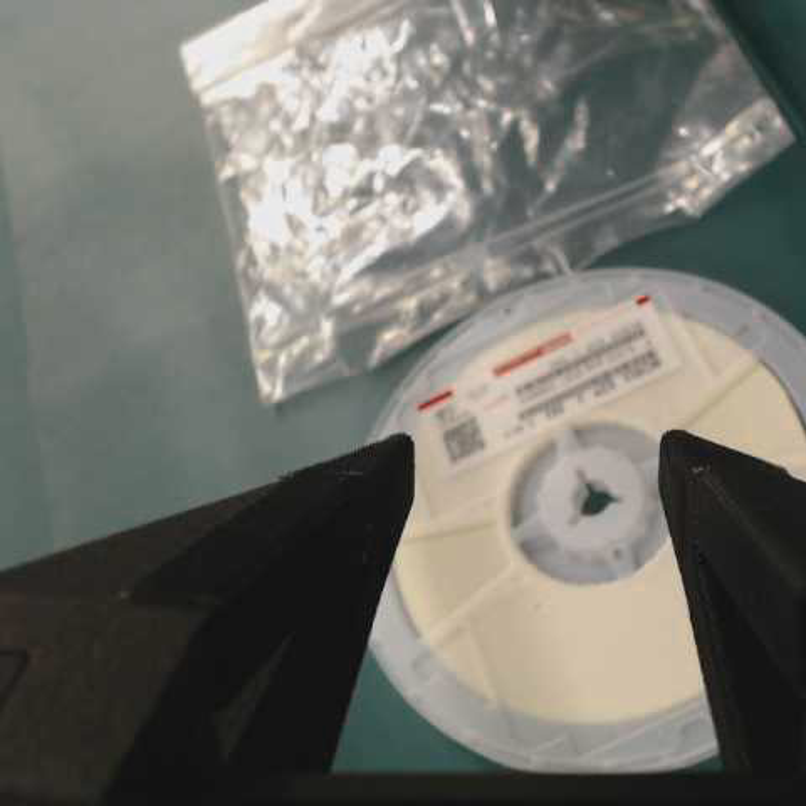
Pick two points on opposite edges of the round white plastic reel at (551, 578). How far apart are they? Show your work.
Real size ≈ 17.4 cm
Edges: (456, 737), (725, 288)
Size in pixels = √((725 - 456)² + (737 - 288)²) = 523 px
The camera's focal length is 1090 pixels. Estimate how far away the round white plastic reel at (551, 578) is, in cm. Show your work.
Distance = focal length · real size / size in pixels = 1090 · 17.4 / 523 = 36.3 cm
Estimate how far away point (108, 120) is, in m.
0.514
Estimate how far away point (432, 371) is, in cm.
40.1
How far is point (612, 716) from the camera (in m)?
0.328
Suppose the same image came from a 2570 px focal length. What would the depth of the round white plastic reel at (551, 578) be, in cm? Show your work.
Distance = focal length · real size / size in pixels = 2570 · 17.4 / 523 = 85.5 cm
